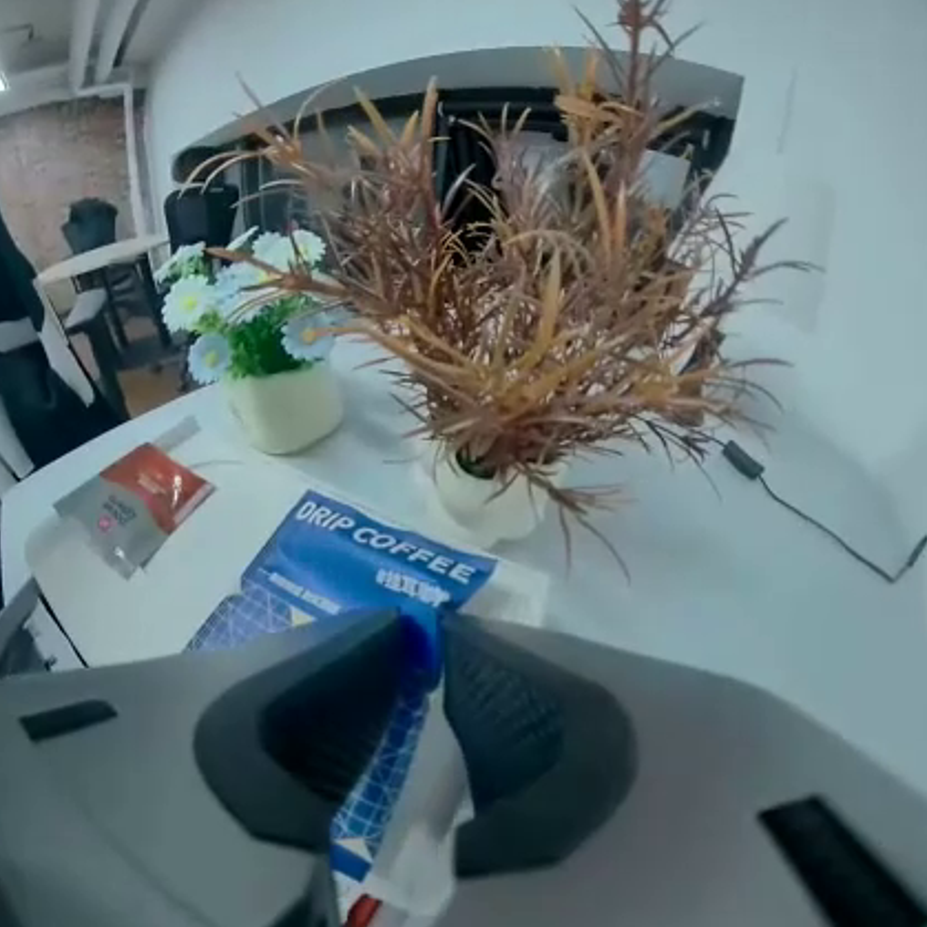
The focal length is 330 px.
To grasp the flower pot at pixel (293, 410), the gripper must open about 96 millimeters.
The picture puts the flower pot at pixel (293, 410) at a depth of 274 millimeters.
